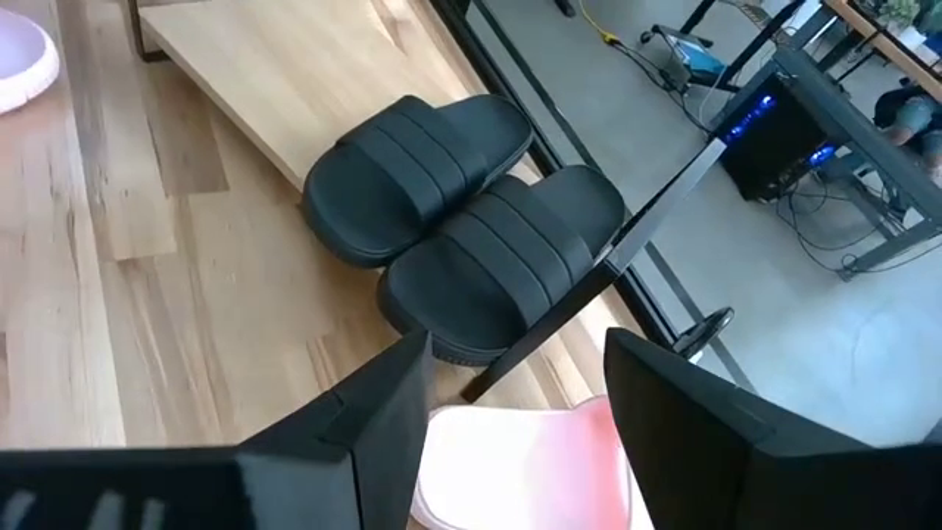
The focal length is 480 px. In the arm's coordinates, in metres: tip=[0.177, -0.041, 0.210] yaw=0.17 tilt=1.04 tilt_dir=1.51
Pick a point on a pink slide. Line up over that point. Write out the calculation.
Pink slide: pixel (27, 50)
Spot straight below the gripper: (355, 513)
Offset right in the image ~ -0.279 m
Offset up in the image ~ 0.270 m
Image right, in the arm's axes = (cos(yaw), sin(yaw)) = (cos(0.17), sin(0.17)) = (0.986, 0.169)
Image up, in the arm's axes = (-sin(yaw), cos(yaw)) = (-0.169, 0.986)
Move = offset right * image right + offset up * image up = -0.279 * (0.986, 0.169) + 0.270 * (-0.169, 0.986) = (-0.321, 0.219) m
Goal = tip + move = (0.177, -0.041) + (-0.321, 0.219) = (-0.144, 0.178) m
Length of the move = sqrt((-0.321)**2 + 0.219**2) = 0.389 m
Lined up already (within 0.02 m)? 0.389 >= 0.02, so no
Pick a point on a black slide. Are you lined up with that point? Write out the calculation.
Black slide: pixel (406, 167)
Spot straight below the gripper: (355, 513)
Offset right in the image ~ -0.012 m (measured in the arm's xy plane; from this camera angle, the point appears right of the landing spot)
Offset up in the image ~ 0.199 m
Image right, in the arm's axes = (cos(yaw), sin(yaw)) = (cos(0.17), sin(0.17)) = (0.986, 0.169)
Image up, in the arm's axes = (-sin(yaw), cos(yaw)) = (-0.169, 0.986)
Move = offset right * image right + offset up * image up = -0.012 * (0.986, 0.169) + 0.199 * (-0.169, 0.986) = (-0.045, 0.194) m
Goal = tip + move = (0.177, -0.041) + (-0.045, 0.194) = (0.132, 0.153) m
Length of the move = sqrt((-0.045)**2 + 0.194**2) = 0.199 m
Lined up (within 0.02 m)? 0.199 >= 0.02, so no
